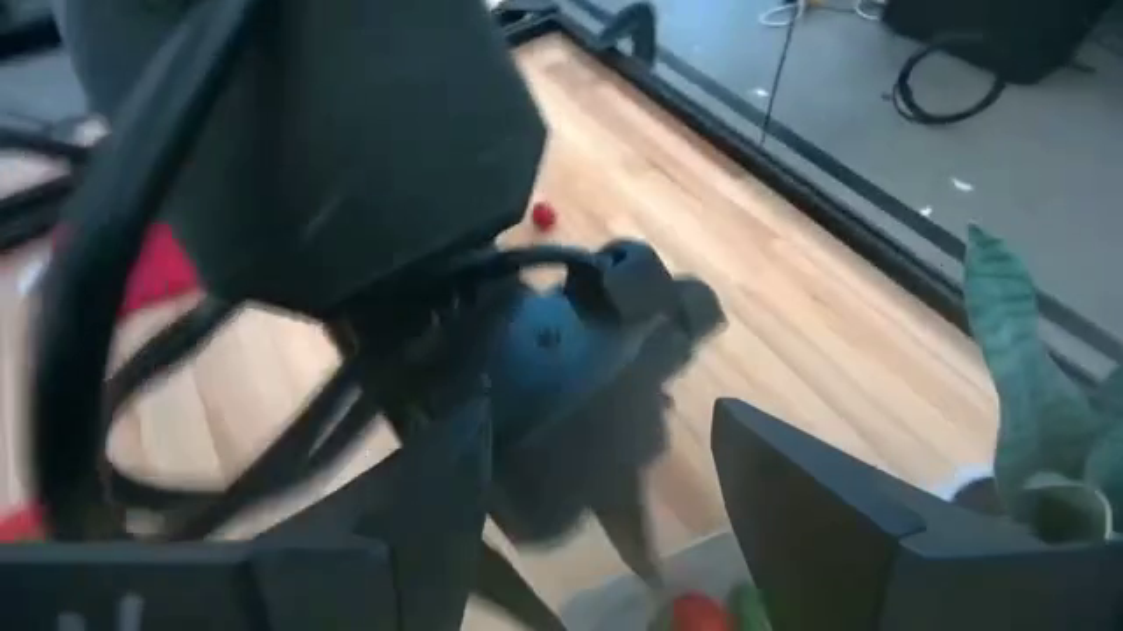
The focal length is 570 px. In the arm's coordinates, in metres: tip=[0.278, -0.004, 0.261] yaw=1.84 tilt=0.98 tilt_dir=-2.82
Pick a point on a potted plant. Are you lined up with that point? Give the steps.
Potted plant: at (1058, 412)
Going straight down, the gripper lands at: (613, 462)
Gap right in the picture ≈ 0.180 m
Gap up in the picture ≈ 0.051 m
Picture right, in the arm's axes = (cos(yaw), sin(yaw)) = (cos(1.84), sin(1.84)) = (-0.266, 0.964)
Picture up, in the arm's axes = (-sin(yaw), cos(yaw)) = (-0.964, -0.266)
Move = gap right × picture right + gap up × picture up = 0.180 × (-0.266, 0.964) + 0.051 × (-0.964, -0.266) = (-0.097, 0.160) m
Goal = tip + move = (0.278, -0.004) + (-0.097, 0.160) = (0.181, 0.156) m
Length of the move = √((-0.097)² + 0.160²) = 0.187 m
Lined up (within 0.02 m)? 0.187 ≥ 0.02, so no
